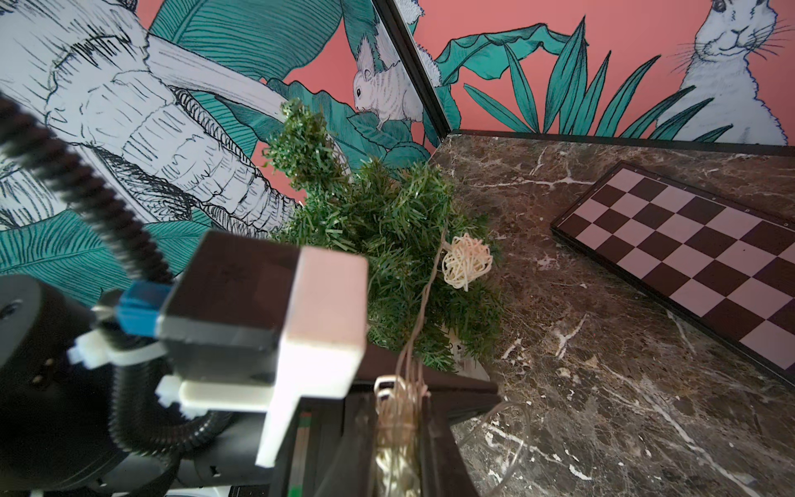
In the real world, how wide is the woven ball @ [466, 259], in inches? Maybe 1.5 inches.
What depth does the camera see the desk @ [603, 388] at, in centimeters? The desk @ [603, 388] sits about 34.0 centimeters away.
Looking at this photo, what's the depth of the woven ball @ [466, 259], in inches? Around 7.7 inches.
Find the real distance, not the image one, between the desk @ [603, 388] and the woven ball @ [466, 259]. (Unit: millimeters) It comes to 292 millimeters.
